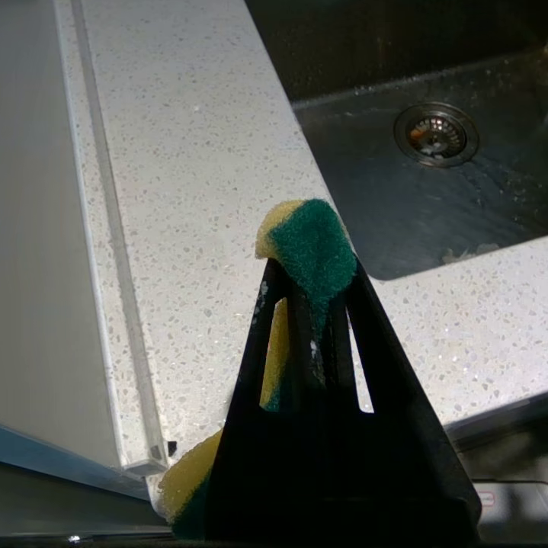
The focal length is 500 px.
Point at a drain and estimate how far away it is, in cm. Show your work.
Location: (435, 131)
Endpoints: (394, 135), (477, 135)
Size in pixels = 477 - 394 = 83 px
True size ≈ 12.0 cm
Depth = focal length × true size / size in pixels = 500 × 12.0 / 83 = 72.3 cm
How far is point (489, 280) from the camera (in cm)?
34.8
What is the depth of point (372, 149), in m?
0.699
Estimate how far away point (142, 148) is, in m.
0.402
